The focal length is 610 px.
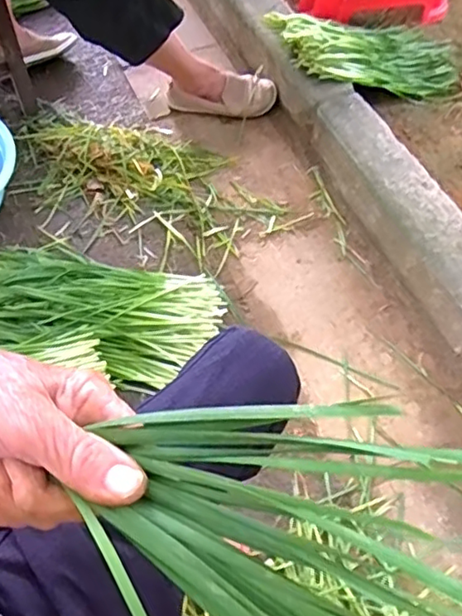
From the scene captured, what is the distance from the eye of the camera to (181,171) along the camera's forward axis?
1165 mm

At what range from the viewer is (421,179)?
1.05 metres

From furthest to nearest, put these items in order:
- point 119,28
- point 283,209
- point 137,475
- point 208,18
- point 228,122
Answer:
point 208,18 → point 228,122 → point 283,209 → point 119,28 → point 137,475

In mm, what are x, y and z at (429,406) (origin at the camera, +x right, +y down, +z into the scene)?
(297, 149, 973)

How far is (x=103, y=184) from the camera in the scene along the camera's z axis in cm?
112.3

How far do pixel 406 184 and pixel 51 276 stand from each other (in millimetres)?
600

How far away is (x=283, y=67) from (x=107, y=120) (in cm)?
36.7

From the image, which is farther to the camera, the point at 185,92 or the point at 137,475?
the point at 185,92

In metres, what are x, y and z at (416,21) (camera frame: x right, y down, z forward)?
(0.404, -0.635, 1.395)

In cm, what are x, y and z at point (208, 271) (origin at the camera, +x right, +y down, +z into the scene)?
(-4.2, -6.4, 105.0)

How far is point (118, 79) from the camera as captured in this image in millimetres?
1297

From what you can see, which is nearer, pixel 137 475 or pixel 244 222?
pixel 137 475

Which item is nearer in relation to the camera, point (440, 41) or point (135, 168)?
point (135, 168)

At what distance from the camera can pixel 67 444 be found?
0.23m

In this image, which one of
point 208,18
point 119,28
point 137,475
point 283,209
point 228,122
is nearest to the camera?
point 137,475

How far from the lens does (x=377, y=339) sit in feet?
3.38

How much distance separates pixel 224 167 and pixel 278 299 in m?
0.31

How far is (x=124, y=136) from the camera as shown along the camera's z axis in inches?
45.32

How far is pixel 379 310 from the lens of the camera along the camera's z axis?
3.468 ft

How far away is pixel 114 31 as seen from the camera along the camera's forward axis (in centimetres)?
104.4

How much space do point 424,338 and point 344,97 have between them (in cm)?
45.6

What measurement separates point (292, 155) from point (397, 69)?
0.26m

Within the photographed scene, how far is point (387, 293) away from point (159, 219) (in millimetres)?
419
